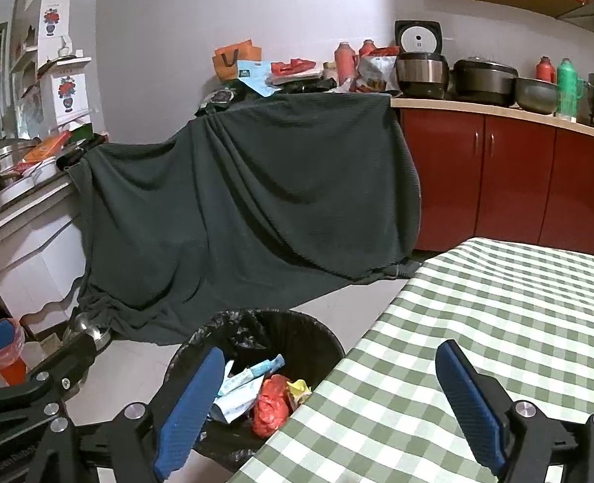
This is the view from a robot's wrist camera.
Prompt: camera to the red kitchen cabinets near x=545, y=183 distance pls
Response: 0.96m

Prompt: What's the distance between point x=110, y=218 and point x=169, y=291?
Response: 0.47m

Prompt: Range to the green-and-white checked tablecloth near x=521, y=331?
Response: 0.23m

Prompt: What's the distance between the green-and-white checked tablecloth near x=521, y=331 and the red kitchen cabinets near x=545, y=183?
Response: 1.18m

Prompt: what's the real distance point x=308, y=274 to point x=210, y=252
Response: 0.49m

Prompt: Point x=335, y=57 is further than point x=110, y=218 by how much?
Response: 0.20m

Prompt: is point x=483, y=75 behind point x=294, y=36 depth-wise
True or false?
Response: false

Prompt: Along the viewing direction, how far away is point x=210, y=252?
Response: 1.45m

